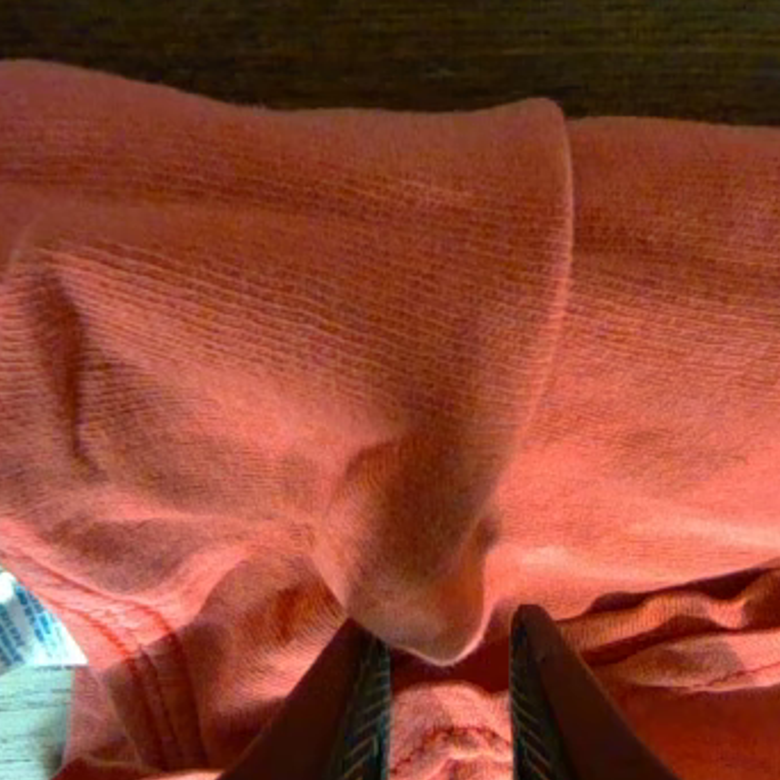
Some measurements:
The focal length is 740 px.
In the left-right direction, how far is the small white label @ (14, 628) from the fingers?
1: 0.067m right 2: 0.067m left
Answer: 2
left/right distance from the fingertips to the shirt @ (407, 587)
Answer: 0.004m left
how far in front of the tool tip is the small white label @ (14, 628), along the approach
Answer: 0.014m
